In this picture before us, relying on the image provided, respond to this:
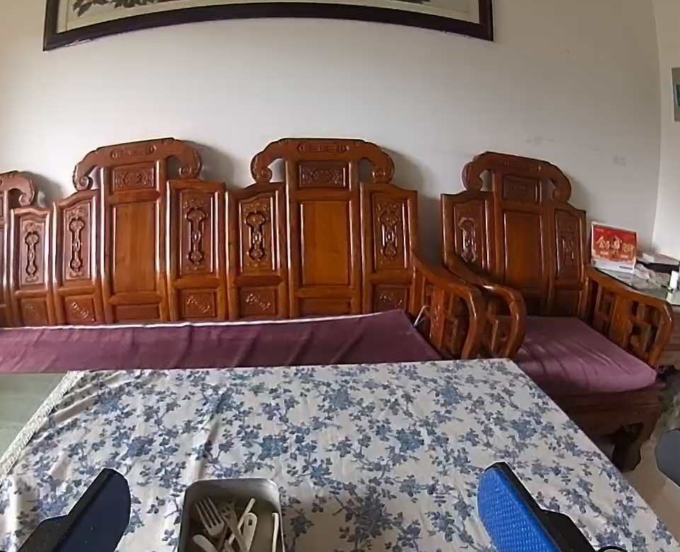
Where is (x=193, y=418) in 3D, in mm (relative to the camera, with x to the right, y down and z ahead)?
(-265, 253, 722)

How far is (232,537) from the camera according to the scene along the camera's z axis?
0.448 m

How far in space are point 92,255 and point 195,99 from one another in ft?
2.323

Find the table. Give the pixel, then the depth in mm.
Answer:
(377, 433), 704 mm

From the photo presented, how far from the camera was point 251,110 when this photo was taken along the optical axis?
4.994ft

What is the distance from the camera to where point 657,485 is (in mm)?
1202

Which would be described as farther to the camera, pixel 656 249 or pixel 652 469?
pixel 656 249

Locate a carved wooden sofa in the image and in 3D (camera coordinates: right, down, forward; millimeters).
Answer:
(193, 250), at (-523, -103, 1510)

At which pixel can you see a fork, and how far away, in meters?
(209, 518), 0.473 meters

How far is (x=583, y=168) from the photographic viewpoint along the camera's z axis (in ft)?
5.654

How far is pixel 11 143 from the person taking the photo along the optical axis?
1379mm

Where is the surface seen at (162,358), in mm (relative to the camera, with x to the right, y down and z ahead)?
(-519, 231, 1183)

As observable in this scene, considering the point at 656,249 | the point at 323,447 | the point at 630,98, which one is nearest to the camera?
the point at 323,447

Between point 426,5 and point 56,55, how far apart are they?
147.8 centimetres

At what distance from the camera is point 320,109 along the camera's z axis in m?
1.555

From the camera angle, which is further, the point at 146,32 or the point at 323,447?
the point at 146,32

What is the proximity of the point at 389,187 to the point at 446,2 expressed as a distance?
2.766ft

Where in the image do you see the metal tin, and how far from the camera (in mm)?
[234,550], 438 mm

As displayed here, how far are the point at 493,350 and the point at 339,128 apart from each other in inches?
37.89

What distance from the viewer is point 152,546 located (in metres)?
0.429

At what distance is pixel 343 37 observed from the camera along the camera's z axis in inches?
58.91
